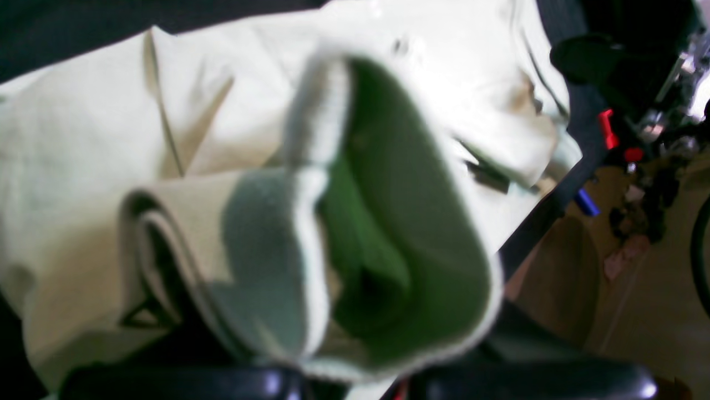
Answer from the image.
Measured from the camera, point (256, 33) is 6.3 inches away.
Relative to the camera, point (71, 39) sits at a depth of 4.8 inches.
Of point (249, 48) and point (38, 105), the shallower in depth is point (38, 105).
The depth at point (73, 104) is 4.8 inches.
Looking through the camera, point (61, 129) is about 4.7 inches away.
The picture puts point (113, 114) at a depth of 5.0 inches.
